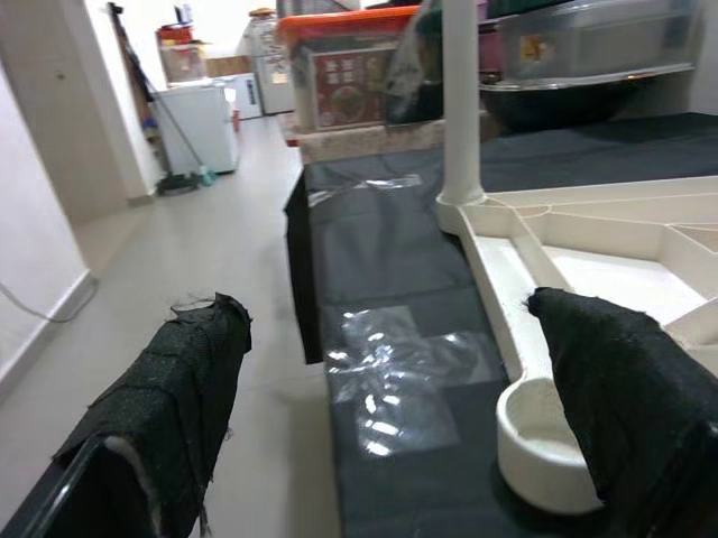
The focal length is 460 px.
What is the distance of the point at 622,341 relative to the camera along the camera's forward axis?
76mm

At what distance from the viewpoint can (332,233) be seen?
52.2cm

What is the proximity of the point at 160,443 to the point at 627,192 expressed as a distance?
1.660 feet

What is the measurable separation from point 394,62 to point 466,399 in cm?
106.2

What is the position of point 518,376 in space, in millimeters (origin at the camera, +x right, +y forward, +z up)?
(89, 265, -63)

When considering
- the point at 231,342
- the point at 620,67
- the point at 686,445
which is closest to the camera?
the point at 686,445

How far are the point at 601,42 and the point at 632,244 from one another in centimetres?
65.7

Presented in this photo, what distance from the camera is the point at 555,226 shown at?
427 millimetres

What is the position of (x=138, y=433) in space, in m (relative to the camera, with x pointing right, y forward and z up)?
(-0.030, 0.060, -0.022)

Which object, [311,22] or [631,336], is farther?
[311,22]

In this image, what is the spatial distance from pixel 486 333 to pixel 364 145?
3.113 ft

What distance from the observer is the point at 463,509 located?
0.667 ft

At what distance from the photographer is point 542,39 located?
933 mm

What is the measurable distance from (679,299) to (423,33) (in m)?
1.025

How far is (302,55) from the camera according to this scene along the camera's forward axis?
112.4 centimetres

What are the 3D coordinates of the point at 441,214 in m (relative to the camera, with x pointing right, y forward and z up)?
(0.083, 0.497, 0.058)

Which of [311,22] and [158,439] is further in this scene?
[311,22]

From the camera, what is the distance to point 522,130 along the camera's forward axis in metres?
1.018

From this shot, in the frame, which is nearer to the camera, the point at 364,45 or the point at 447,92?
the point at 447,92

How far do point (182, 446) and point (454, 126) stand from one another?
1.435 feet

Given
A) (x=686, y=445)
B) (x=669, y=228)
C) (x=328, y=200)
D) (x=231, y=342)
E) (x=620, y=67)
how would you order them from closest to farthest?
(x=686, y=445) < (x=231, y=342) < (x=669, y=228) < (x=328, y=200) < (x=620, y=67)

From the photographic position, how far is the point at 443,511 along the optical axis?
203 mm

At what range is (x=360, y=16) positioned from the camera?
3.599 ft
